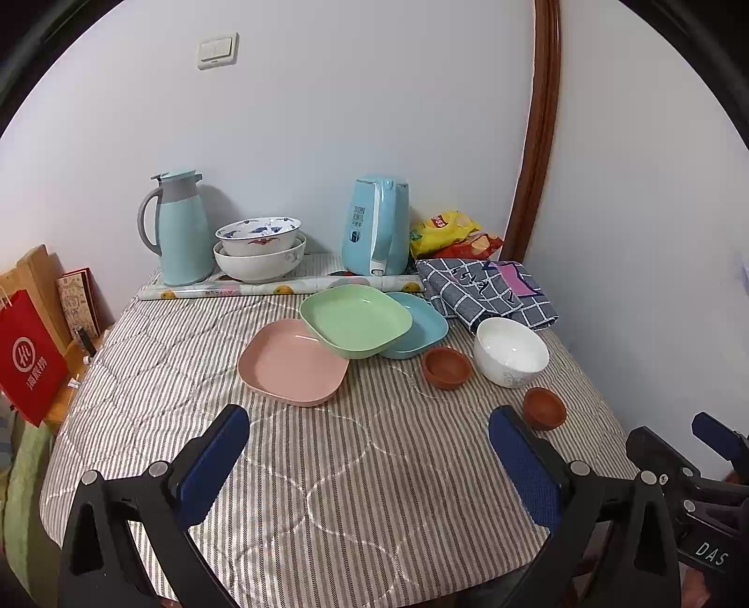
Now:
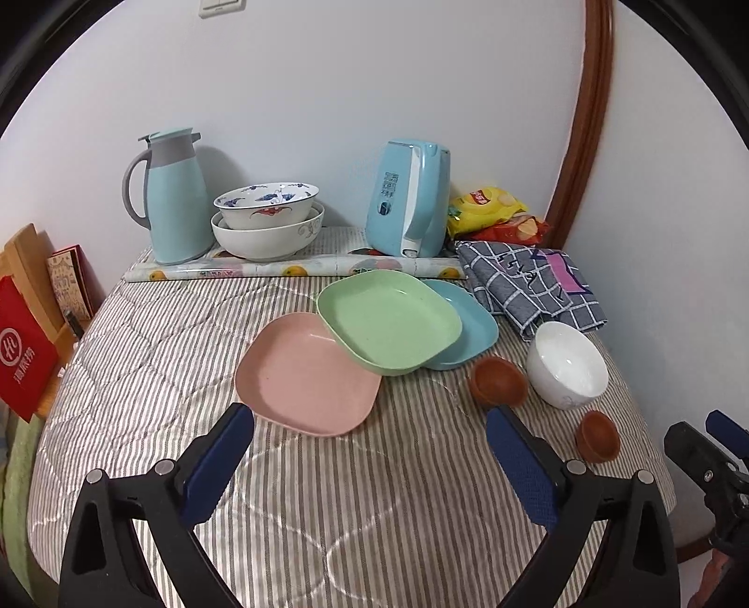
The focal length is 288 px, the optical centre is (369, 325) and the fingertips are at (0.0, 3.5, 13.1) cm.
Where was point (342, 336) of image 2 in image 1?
[319, 333]
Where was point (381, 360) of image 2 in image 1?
[348, 348]
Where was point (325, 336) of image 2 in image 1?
[307, 336]
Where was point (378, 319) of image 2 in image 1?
[347, 321]
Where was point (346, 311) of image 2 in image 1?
[321, 314]
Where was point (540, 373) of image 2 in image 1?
[485, 359]
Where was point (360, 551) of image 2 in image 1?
[334, 493]
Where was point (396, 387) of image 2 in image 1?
[362, 370]
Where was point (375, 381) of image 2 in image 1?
[344, 364]
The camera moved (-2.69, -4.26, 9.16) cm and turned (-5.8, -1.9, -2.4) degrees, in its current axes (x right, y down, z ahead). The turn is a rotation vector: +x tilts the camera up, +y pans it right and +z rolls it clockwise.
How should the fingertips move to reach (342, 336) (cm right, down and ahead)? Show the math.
Same point in image 1: (319, 333)
Lens distortion: small
Without the rotation = (319, 333) rotated by (5.8, 1.9, 2.4) degrees = (329, 302)
Shift in y = 302 - 336 = -34 px
Pixels from centre = 302 - 325 = -23 px
Depth = (focal length * move down - pixels from centre * move ahead) / shift = (288 * (-4.26) - (-23) * 9.16) / (-34) = (-1226.88 - (-210.68)) / (-34) = -1016.2 / (-34) = 29.9 cm
Right of the camera = (x - centre x) * depth / focal length = (342 - 369) * 29.9 / 288 = -2.8 cm
Down from the camera = (y - centre y) * depth / focal length = (336 - 325) * 29.9 / 288 = 1.1 cm
From the fingertips = (right, down, depth) - fingertips = (-2.8, 1.1, 29.9) - (0.0, 3.5, 13.1) = (-2.8, -2.4, 16.8) cm
Between the fingers? no
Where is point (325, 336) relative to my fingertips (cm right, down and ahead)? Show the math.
Same point in image 1: (307, 336)
Lens distortion: small
Without the rotation = (307, 336) rotated by (5.8, 1.9, 2.4) degrees = (317, 304)
Shift in y = 304 - 336 = -32 px
Pixels from centre = 304 - 325 = -21 px
Depth = (focal length * move down - pixels from centre * move ahead) / shift = (288 * (-4.26) - (-21) * 9.16) / (-32) = (-1226.88 - (-192.36)) / (-32) = -1034.52 / (-32) = 32.3 cm
Right of the camera = (x - centre x) * depth / focal length = (325 - 369) * 32.3 / 288 = -4.9 cm
Down from the camera = (y - centre y) * depth / focal length = (336 - 325) * 32.3 / 288 = 1.2 cm
From the fingertips = (right, down, depth) - fingertips = (-4.9, 1.2, 32.3) - (0.0, 3.5, 13.1) = (-4.9, -2.3, 19.2) cm
Between the fingers? no
